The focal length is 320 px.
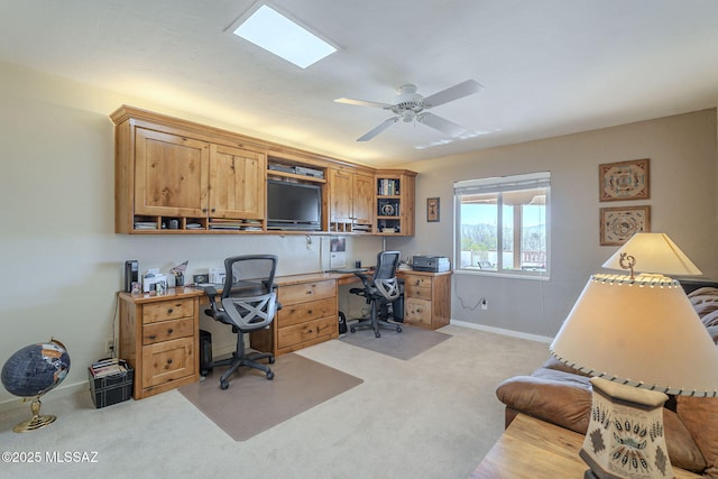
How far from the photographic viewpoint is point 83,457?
1.91 metres

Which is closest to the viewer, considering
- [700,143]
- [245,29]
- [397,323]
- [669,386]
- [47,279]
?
[669,386]

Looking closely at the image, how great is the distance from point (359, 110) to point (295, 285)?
6.57 ft

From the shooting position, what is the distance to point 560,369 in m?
2.14

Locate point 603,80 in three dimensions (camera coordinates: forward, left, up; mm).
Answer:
(2553, -1921, 1254)

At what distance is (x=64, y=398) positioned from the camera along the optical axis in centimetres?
258

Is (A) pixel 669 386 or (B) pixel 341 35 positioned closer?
(A) pixel 669 386

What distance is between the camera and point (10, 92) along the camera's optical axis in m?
2.43

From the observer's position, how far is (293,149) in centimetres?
387

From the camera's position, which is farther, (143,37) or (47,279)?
(47,279)

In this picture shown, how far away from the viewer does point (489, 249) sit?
15.2 feet

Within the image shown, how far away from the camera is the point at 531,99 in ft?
9.55

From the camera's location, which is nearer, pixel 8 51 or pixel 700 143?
pixel 8 51

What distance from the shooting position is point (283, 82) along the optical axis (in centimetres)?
262

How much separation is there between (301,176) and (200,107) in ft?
4.36

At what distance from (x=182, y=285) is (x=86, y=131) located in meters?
1.56

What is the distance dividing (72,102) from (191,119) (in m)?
0.95

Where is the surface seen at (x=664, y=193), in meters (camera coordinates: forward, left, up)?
(3.34, -3.15, 0.47)

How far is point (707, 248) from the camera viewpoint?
10.3ft

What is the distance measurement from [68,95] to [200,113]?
1.02 m

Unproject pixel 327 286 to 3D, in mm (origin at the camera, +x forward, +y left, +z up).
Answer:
(4066, 401, -591)

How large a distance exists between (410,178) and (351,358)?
3.06m

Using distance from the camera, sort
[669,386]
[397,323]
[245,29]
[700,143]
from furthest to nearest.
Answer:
[397,323], [700,143], [245,29], [669,386]
